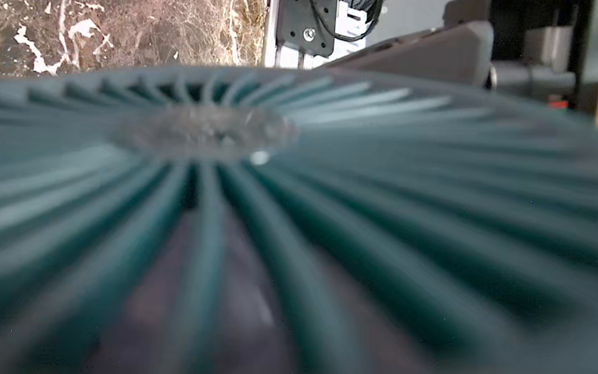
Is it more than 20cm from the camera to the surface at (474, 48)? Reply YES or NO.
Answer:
NO
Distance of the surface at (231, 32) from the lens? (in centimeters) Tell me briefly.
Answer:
The z-distance from the camera to the surface at (231, 32) is 41.8cm.
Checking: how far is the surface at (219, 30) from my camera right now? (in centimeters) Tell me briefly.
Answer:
Seen from the camera, the surface at (219, 30) lies at a depth of 41.1cm.
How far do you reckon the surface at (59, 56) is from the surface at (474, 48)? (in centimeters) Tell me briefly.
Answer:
Measured in 3D, the distance from the surface at (59, 56) to the surface at (474, 48) is 33.1cm.
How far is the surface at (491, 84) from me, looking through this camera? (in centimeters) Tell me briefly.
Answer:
From where the picture was taken, the surface at (491, 84) is about 11.9cm away.
